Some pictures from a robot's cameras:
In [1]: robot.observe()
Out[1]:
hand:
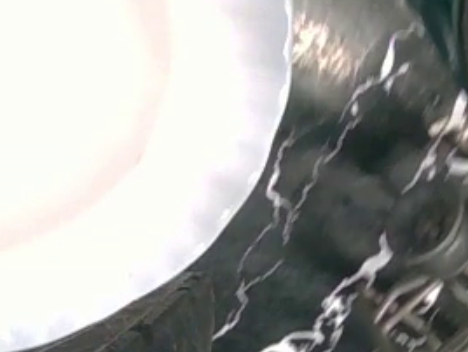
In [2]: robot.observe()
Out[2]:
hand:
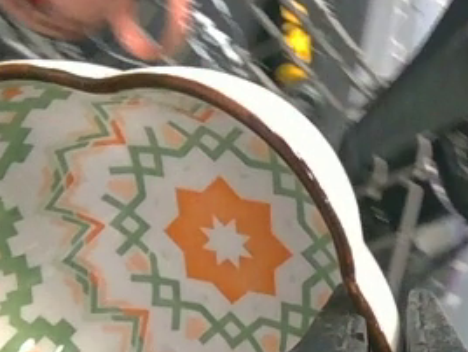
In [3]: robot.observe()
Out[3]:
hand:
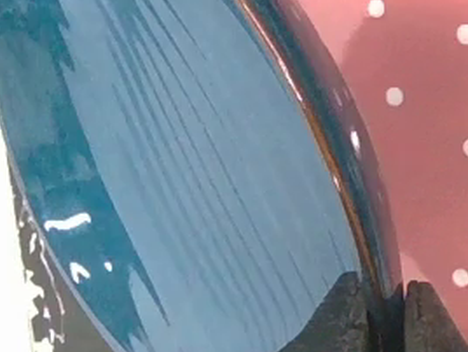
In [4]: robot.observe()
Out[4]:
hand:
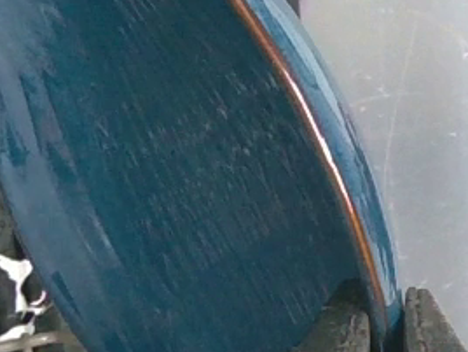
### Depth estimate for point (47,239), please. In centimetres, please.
22.7 cm

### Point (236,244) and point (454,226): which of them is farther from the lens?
Point (454,226)

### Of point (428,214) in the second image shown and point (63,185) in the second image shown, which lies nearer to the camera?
Point (63,185) in the second image shown

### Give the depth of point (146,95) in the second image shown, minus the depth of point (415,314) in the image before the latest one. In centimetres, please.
3.3 cm

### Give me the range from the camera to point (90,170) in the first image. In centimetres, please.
21.8 cm

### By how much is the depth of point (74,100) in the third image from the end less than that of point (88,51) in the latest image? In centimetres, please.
4.1 cm

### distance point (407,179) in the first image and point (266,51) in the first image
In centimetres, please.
9.6 cm

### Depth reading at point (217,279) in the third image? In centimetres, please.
17.8 cm

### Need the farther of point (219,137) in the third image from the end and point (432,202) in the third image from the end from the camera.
Point (432,202) in the third image from the end

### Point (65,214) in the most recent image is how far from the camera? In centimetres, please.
22.1 cm

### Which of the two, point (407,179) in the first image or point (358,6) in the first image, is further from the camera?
Point (407,179) in the first image

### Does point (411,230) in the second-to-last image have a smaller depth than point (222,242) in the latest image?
No

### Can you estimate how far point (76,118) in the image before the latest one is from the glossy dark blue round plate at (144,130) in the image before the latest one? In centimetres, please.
2.2 cm

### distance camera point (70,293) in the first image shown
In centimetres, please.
22.6 cm

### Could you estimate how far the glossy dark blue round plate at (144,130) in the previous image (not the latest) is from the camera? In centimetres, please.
17.9 cm

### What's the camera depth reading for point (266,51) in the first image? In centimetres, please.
19.1 cm

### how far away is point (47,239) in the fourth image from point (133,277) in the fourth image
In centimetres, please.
3.1 cm

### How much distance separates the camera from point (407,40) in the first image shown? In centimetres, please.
23.5 cm

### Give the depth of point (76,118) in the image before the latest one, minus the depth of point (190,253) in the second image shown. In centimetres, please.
2.5 cm

